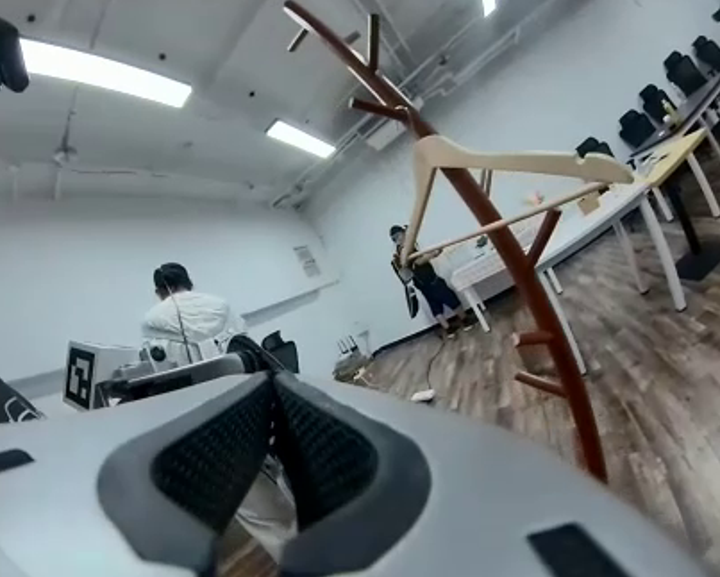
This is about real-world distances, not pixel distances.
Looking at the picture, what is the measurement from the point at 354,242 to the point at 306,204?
1.109 meters

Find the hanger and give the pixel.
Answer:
(510,159)

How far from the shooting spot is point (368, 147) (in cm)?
393.0

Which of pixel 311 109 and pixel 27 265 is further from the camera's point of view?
pixel 311 109

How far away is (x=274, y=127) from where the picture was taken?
2.095 metres

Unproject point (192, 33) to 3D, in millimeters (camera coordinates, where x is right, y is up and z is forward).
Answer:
(-1151, 1945, 1213)

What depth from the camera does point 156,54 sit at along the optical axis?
1169mm

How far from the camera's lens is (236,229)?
121.77 inches

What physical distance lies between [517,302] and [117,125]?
180.53 inches

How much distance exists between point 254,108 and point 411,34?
228.4cm

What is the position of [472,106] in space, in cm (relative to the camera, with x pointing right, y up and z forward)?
(170.6, 238.9, 329.3)

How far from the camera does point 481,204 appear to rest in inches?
14.57

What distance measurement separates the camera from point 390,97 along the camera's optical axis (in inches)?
14.58

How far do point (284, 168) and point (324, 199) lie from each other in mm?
1005

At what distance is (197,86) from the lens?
167.9cm

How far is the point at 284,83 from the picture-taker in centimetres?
225.5

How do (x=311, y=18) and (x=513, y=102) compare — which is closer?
(x=311, y=18)
